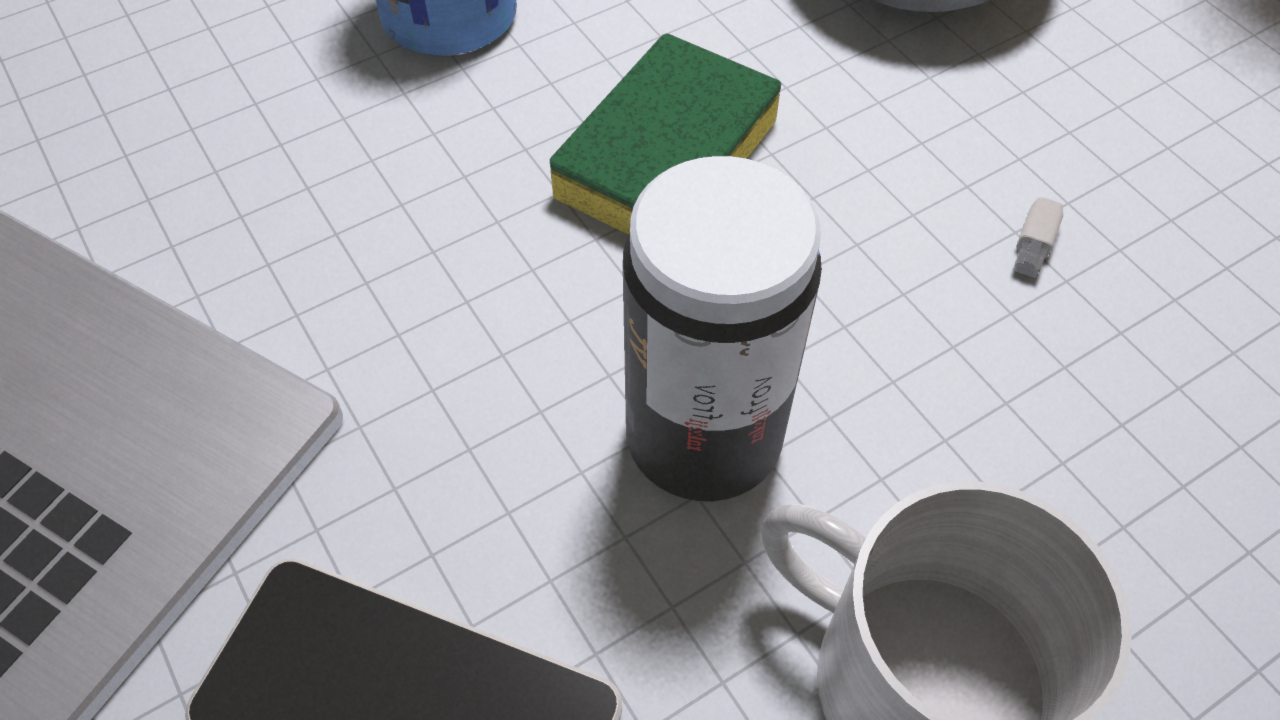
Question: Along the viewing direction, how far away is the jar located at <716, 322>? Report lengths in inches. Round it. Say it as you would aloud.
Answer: Fourteen inches

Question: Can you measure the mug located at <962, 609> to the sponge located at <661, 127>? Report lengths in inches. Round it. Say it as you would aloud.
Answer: Eleven inches

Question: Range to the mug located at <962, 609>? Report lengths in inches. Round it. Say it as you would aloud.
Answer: Seventeen inches

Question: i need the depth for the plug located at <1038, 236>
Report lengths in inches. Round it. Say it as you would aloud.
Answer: Twenty-one inches

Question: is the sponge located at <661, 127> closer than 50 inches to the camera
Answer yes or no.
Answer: Yes

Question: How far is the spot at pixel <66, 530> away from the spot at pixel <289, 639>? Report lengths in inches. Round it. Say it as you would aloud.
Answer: Four inches

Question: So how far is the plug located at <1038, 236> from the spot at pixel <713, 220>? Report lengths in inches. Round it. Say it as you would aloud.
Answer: Nine inches

